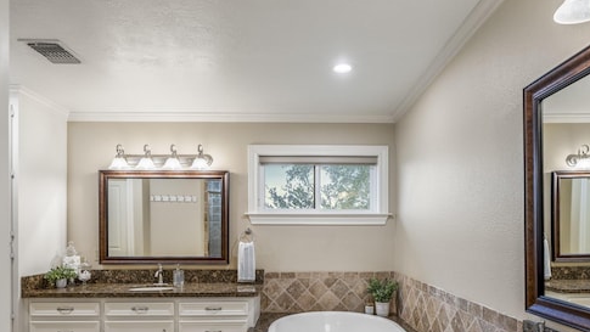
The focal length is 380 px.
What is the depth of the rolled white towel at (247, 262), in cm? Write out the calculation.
Edges: (246, 242), (246, 282)
True span ≈ 38.7 cm
Apparent span = 282 - 242 = 40 px
Depth = focal length · true span / apparent span = 380 · 38.7 / 40 = 367.7 cm
